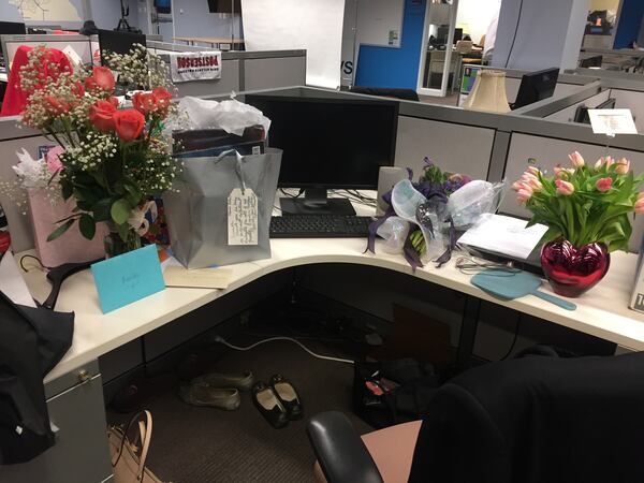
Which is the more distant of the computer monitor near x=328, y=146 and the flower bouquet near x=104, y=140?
the computer monitor
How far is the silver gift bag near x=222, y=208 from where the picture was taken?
Approximately 2.12 m.
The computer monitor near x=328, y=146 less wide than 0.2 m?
No
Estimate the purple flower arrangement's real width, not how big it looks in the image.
I'd say 0.29 m.
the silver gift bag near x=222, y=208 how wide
Looks like 0.32 m.
